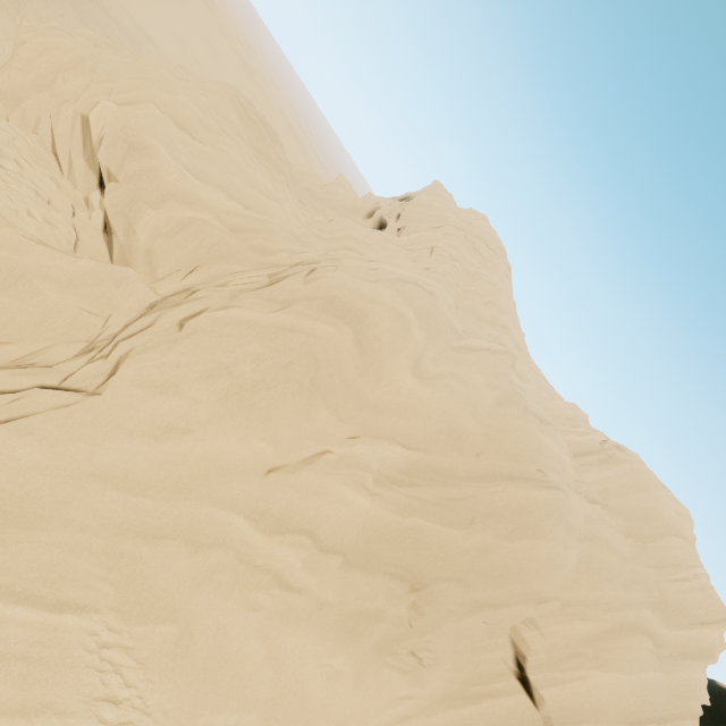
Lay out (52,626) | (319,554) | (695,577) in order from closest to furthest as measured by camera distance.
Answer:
(52,626) < (319,554) < (695,577)

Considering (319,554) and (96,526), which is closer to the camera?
(96,526)

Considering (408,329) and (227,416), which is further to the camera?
(408,329)

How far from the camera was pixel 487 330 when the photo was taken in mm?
16812

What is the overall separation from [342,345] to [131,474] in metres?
4.76

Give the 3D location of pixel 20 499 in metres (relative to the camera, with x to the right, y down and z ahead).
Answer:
(-5.51, 2.20, 5.84)

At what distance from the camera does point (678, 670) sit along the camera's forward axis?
40.0 feet

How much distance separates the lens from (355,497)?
28.3ft

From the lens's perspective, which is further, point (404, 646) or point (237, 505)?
point (404, 646)

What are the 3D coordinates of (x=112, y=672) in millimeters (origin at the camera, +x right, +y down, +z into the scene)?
(-3887, 4803, 5641)

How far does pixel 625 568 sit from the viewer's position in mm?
12508

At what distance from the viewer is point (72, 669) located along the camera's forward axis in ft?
17.6

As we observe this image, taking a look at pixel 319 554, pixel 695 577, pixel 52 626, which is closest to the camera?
pixel 52 626

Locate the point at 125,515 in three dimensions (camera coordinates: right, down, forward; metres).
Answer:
(-4.25, 2.73, 6.49)

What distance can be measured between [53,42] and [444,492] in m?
22.6

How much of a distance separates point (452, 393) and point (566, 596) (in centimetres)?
780

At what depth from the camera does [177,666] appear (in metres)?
6.31

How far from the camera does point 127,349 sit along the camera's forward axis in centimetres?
754

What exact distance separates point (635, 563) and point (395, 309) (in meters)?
13.3

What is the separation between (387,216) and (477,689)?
2114cm

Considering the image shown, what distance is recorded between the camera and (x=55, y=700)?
16.7ft

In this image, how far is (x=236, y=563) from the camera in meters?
7.12

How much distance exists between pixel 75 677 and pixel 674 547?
1839 centimetres
